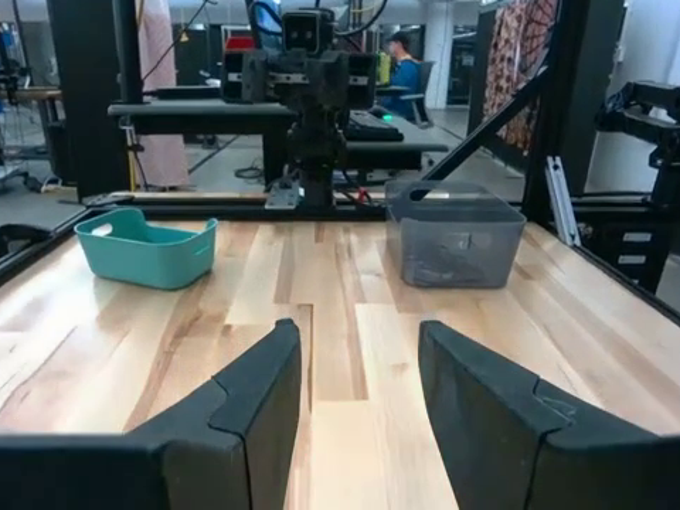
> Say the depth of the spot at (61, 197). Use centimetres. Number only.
388.4
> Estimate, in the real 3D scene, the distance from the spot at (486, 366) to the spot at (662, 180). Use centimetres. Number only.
85.1
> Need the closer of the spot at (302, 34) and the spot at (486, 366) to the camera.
spot at (486, 366)
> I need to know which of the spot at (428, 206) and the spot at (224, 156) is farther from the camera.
spot at (224, 156)
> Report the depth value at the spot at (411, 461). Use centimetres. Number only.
29.6
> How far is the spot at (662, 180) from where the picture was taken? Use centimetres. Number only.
76.0
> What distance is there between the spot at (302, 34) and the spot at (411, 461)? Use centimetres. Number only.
47.8
